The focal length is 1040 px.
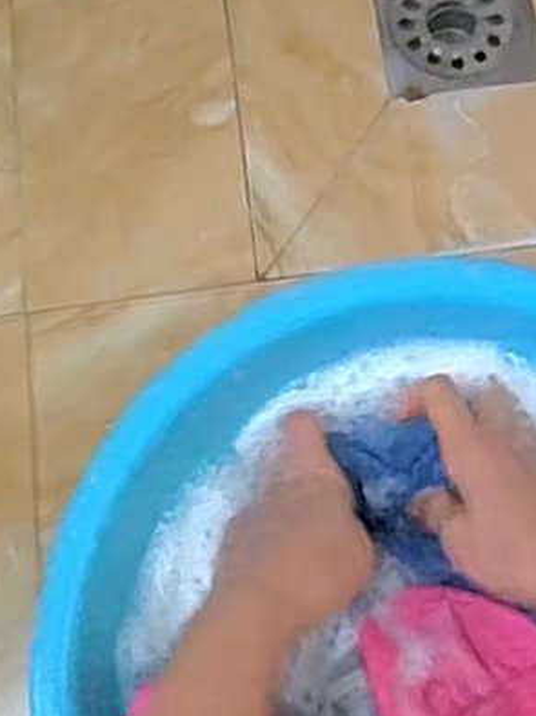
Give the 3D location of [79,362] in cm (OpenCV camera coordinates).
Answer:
(-10.3, 0.2, 58.5)

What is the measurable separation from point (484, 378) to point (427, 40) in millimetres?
239

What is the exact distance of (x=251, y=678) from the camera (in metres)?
0.38

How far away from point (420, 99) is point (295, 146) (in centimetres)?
8.4

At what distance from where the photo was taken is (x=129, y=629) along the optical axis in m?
0.49

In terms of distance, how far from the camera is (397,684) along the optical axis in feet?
1.56

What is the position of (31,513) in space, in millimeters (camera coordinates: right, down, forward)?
(-124, 81, 567)

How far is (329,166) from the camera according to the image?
0.61 metres

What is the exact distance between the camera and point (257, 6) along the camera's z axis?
2.090 feet

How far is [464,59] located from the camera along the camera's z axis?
24.82 inches

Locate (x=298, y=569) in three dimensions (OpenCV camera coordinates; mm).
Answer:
(13, 83, 418)

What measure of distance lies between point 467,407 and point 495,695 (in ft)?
0.43

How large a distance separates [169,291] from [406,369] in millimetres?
151

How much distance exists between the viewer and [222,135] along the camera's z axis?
24.24 inches

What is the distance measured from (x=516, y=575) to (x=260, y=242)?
24.9 cm

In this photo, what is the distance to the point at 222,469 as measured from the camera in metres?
0.52

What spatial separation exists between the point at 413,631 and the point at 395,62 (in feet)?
1.11

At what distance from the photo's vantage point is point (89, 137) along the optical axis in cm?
61.6
